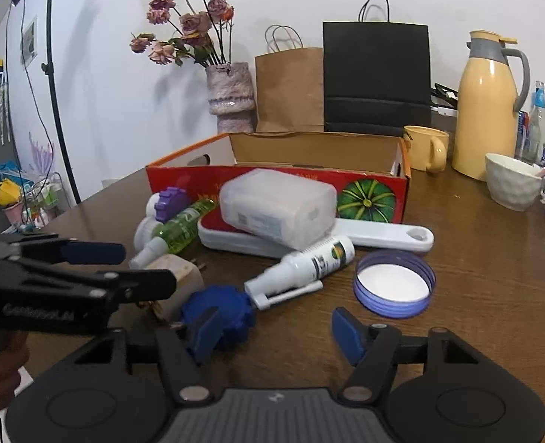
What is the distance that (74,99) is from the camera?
1117 millimetres

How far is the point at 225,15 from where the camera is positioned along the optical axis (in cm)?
49.4

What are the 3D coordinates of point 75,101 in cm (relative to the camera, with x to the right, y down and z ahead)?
(-105.4, -67.7, 111.7)

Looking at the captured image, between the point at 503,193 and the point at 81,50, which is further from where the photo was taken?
the point at 81,50

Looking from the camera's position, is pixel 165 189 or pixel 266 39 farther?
pixel 266 39

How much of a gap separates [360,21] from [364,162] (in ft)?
1.503

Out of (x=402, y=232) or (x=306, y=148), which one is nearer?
(x=402, y=232)

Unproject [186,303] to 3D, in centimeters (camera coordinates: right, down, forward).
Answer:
(-6.4, 6.0, 19.3)

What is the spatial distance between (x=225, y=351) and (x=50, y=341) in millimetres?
173

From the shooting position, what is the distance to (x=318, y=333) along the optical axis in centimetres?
17.7

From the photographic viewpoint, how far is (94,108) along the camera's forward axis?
3.557ft

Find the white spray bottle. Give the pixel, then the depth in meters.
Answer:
(306, 267), 0.209 meters

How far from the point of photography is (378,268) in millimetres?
223

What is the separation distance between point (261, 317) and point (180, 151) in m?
0.316

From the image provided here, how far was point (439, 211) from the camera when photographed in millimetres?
325

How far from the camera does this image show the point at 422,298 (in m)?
0.179

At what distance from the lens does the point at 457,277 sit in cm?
20.9

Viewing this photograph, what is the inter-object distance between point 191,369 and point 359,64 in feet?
2.196

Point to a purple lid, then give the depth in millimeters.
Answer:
(393,283), 205 millimeters
